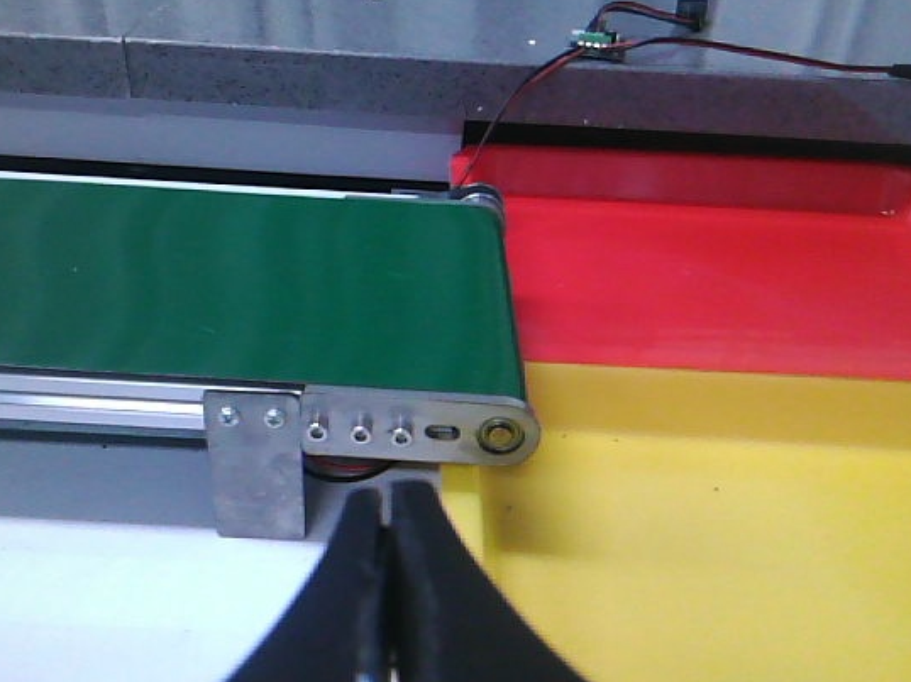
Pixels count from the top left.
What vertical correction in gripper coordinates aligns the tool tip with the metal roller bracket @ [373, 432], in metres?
The up/down move of the end effector in its own frame that lines it up with the metal roller bracket @ [373, 432] is 0.064 metres down.
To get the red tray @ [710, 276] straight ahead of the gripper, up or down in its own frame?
For pointing at the red tray @ [710, 276], the required vertical shift in the tool frame is down.
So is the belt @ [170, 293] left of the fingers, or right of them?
Left, I think.
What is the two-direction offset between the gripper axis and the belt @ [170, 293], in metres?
The in-plane displacement from the gripper axis to the belt @ [170, 293] amounts to 0.087 metres left and 0.034 metres down.
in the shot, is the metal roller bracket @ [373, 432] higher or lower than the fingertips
The metal roller bracket @ [373, 432] is higher in the shot.
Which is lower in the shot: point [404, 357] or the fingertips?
In the shot, the fingertips appear lower than point [404, 357].
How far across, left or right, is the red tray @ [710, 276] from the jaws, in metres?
It's 0.189 metres right.
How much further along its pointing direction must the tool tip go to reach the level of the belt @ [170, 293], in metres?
0.220 metres or so.
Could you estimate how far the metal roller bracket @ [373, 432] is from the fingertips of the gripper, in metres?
The metal roller bracket @ [373, 432] is 0.168 metres away.
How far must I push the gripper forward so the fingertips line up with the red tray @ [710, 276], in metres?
The red tray @ [710, 276]: 0.363 metres.
